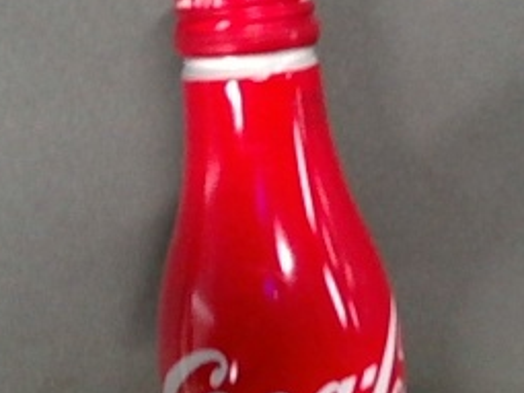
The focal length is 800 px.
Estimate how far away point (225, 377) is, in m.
0.15
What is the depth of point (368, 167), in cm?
18.7
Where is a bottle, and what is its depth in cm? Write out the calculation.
Pixel: (282, 346)
Opposite edges: (160, 317), (392, 307)
Size in pixels = sqrt((392 - 160)^2 + (317 - 307)^2) = 232 px
Real size ≈ 4.6 cm
Depth = focal length * real size / size in pixels = 800 * 4.6 / 232 = 15.9 cm
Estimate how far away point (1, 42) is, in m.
0.17
